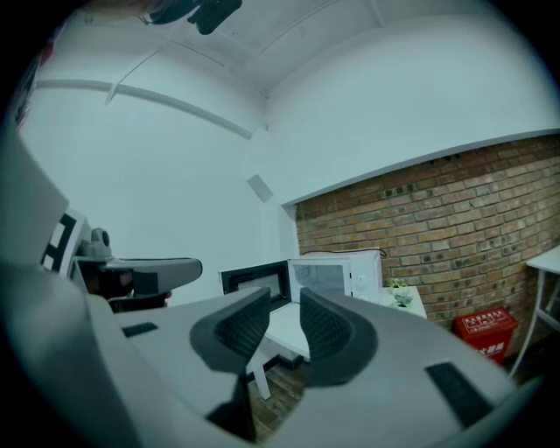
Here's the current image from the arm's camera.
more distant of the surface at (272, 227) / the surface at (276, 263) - The surface at (272, 227).
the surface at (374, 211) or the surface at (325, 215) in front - The surface at (374, 211).
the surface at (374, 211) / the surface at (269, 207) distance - 76.3 centimetres.
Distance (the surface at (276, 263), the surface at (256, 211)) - 55.1 centimetres.
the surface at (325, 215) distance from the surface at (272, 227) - 41.1 centimetres.
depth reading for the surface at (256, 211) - 105.9 centimetres.
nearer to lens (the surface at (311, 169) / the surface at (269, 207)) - The surface at (311, 169).
